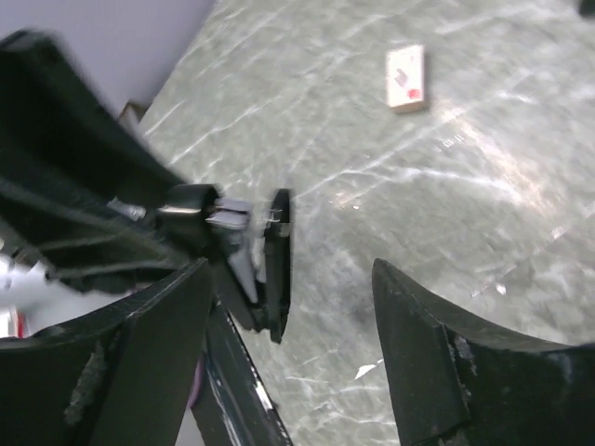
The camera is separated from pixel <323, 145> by 386 millimetres.
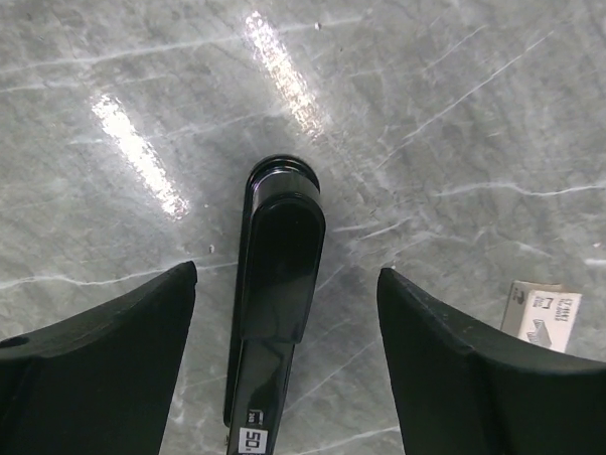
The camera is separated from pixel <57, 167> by 185 millimetres.
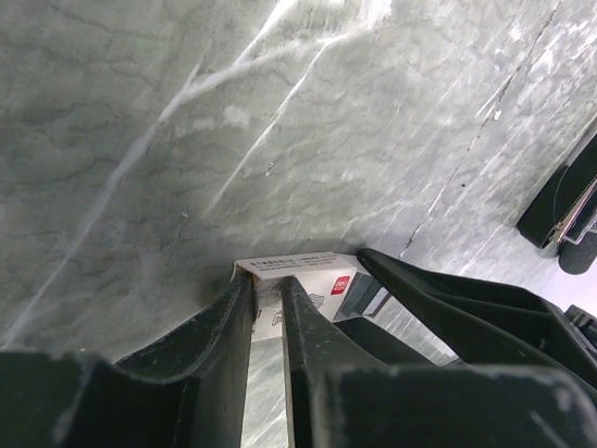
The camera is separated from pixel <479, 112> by 201 millimetres.
